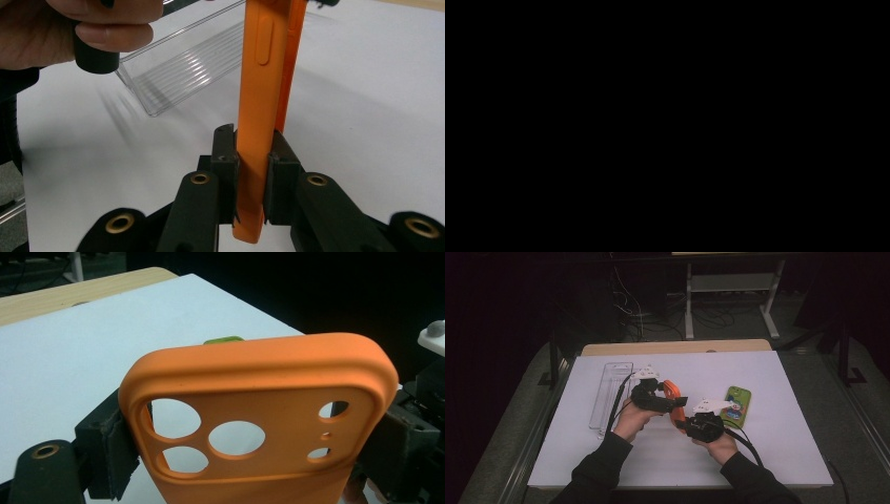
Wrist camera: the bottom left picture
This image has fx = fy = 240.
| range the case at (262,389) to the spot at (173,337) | 0.306m. |
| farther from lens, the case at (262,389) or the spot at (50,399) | The spot at (50,399). |
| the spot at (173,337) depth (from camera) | 0.348m. |
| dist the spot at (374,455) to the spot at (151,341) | 0.304m. |
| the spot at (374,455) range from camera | 0.075m. |
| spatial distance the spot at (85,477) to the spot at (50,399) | 0.210m. |
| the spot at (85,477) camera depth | 0.065m. |
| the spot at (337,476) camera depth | 0.087m. |
